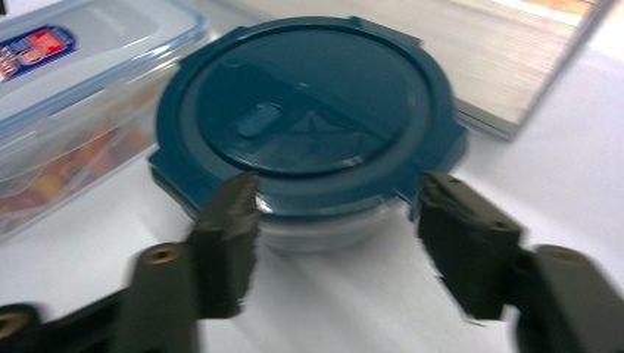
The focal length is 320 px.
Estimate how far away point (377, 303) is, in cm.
16.6
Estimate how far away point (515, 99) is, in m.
0.230
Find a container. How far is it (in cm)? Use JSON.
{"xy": [90, 50], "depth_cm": 19.5}
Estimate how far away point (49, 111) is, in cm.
16.9
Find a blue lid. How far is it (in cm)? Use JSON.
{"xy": [308, 102], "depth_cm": 16.6}
